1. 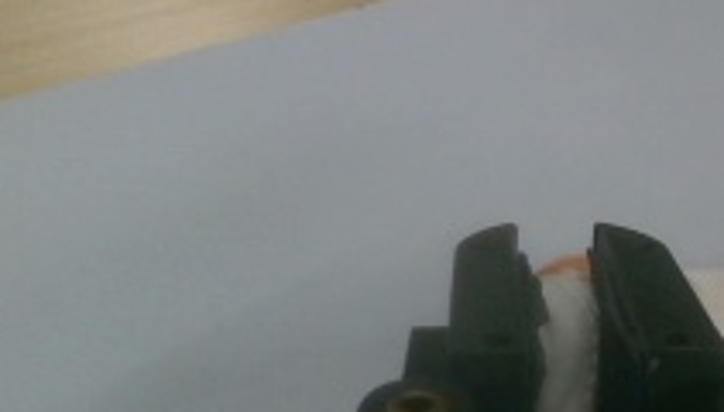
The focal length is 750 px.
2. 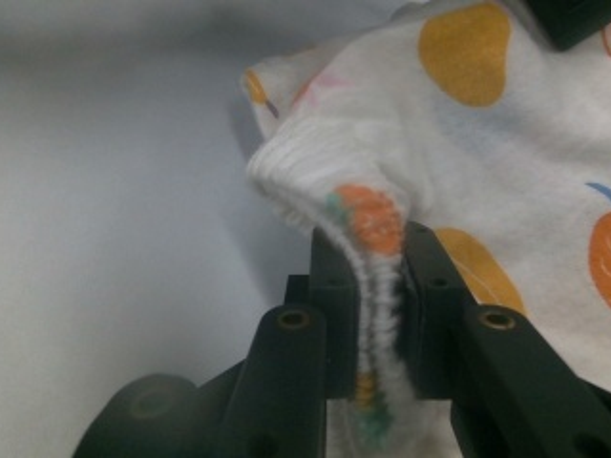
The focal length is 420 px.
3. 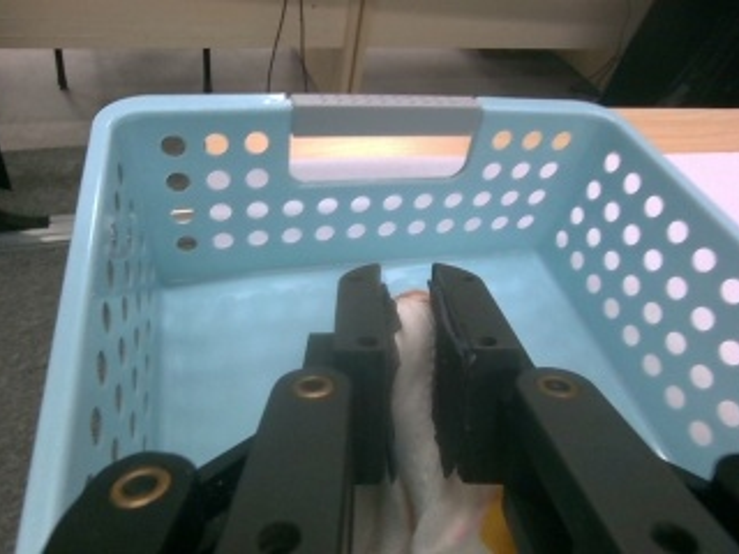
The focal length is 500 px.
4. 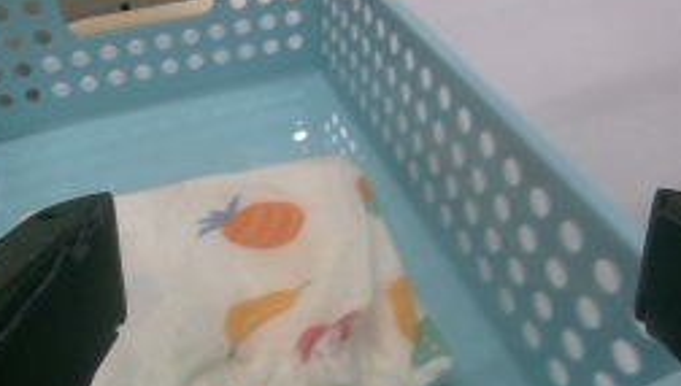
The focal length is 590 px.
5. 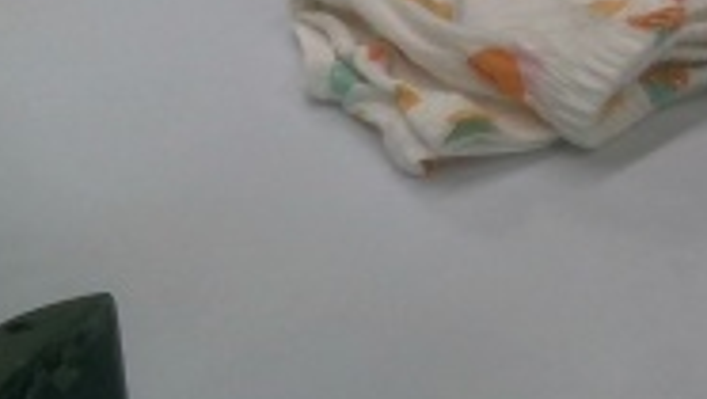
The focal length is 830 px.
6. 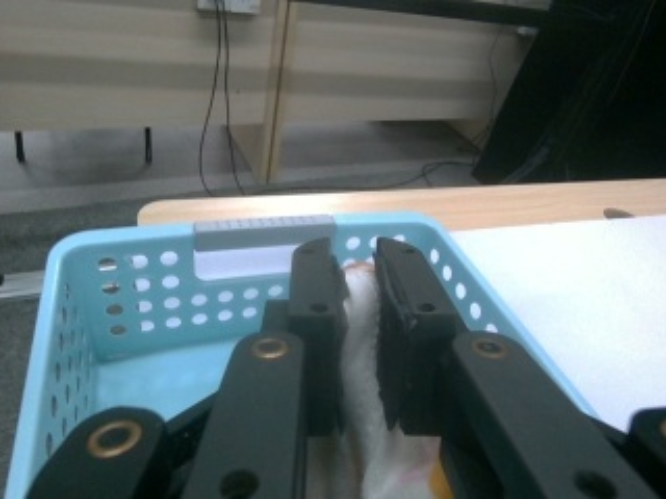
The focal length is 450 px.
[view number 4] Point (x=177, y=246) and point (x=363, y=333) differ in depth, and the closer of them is point (x=363, y=333).
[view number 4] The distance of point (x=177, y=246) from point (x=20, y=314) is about 17.5 centimeters.
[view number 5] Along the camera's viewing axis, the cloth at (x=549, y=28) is 24.4 centimeters out.
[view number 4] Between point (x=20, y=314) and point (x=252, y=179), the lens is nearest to point (x=20, y=314).
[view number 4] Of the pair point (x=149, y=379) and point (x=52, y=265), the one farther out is point (x=149, y=379).
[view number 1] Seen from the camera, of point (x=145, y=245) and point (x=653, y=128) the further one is point (x=653, y=128).
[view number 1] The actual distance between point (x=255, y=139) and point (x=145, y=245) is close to 4.6 centimeters.
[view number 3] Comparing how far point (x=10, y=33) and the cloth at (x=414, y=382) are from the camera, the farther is point (x=10, y=33).
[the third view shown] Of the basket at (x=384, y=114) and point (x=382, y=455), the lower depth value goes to point (x=382, y=455).
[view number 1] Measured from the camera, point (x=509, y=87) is 24.4 centimeters away.
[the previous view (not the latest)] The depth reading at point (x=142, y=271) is 22.2 centimeters.
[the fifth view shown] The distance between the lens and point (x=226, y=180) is 25.2 centimeters.
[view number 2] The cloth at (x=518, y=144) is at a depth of 11.0 centimeters.
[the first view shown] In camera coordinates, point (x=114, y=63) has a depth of 27.8 centimeters.
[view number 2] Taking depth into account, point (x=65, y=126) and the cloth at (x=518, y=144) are 14.5 centimeters apart.
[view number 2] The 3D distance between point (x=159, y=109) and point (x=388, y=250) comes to 10.7 centimeters.
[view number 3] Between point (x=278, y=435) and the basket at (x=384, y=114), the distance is 15.9 centimeters.
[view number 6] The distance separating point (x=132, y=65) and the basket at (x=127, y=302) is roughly 115.6 centimeters.
